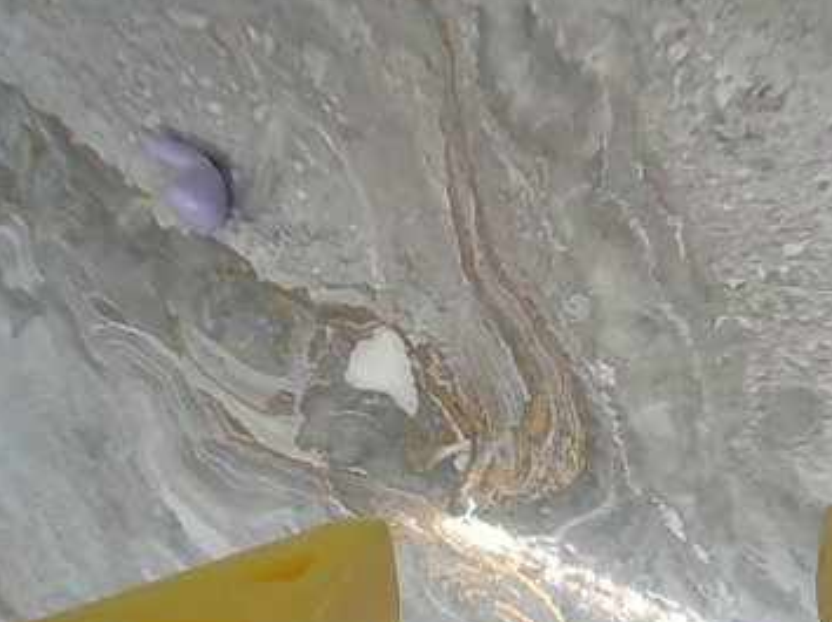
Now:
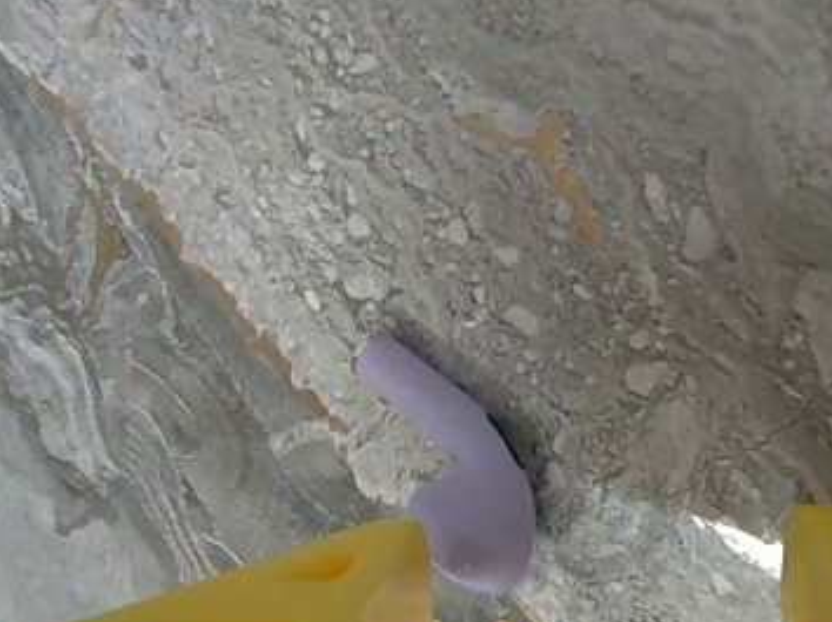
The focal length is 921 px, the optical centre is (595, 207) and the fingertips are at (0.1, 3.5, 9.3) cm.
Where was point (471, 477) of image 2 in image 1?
[194, 175]
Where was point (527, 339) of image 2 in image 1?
[217, 116]
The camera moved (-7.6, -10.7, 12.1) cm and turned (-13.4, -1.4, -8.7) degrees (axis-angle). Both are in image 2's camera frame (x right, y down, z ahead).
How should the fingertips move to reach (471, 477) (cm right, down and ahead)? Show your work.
Same point in image 1: (194, 175)
Lens distortion: small
Corrected for the turn = (194, 175) rotated by (13.4, 1.4, 8.7) degrees = (230, -106)
Parallax in y = -106 - 477 = -583 px
Pixels from centre = -106 - 207 = -313 px
Depth = (focal length · move down - pixels from centre · move ahead) / parallax = (921 · (-10.7) - (-313) · 12.1) / (-583) = (-9854.7 - (-3787.3)) / (-583) = -6067.4 / (-583) = 10.4 cm
Right of the camera = (x - centre x) · depth / focal length = (471 - 595) · 10.4 / 921 = -1.4 cm
Down from the camera = (y - centre y) · depth / focal length = (477 - 207) · 10.4 / 921 = 3.0 cm
Offset = (right, down, depth) - fingertips = (-1.4, 3.0, 10.4) - (0.1, 3.5, 9.3) = (-1.5, -0.5, 1.1) cm
Between the fingers? maybe
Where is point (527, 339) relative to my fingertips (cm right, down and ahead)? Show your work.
Same point in image 1: (217, 116)
Lens distortion: small
Corrected for the turn = (217, 116) rotated by (13.4, 1.4, 8.7) degrees = (257, -167)
Parallax in y = -167 - 339 = -506 px
Pixels from centre = -167 - 207 = -374 px
Depth = (focal length · move down - pixels from centre · move ahead) / parallax = (921 · (-10.7) - (-374) · 12.1) / (-506) = (-9854.7 - (-4525.4)) / (-506) = -5329.3 / (-506) = 10.5 cm
Right of the camera = (x - centre x) · depth / focal length = (527 - 595) · 10.5 / 921 = -0.8 cm
Down from the camera = (y - centre y) · depth / focal length = (339 - 207) · 10.5 / 921 = 1.5 cm
Offset = (right, down, depth) - fingertips = (-0.8, 1.5, 10.5) - (0.1, 3.5, 9.3) = (-0.9, -2.0, 1.2) cm
Between the fingers? no
